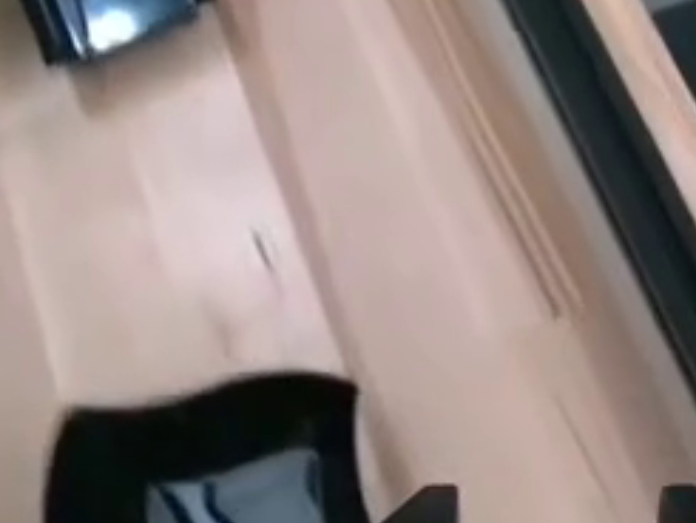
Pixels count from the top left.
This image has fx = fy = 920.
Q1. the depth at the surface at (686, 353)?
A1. About 26.5 centimetres.

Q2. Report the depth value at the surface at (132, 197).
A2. Looks like 32.5 centimetres.

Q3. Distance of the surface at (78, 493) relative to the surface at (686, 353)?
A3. Close to 17.8 centimetres.

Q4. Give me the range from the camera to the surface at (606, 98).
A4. Roughly 29.4 centimetres from the viewpoint.

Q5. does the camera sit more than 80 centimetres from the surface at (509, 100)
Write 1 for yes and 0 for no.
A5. 0

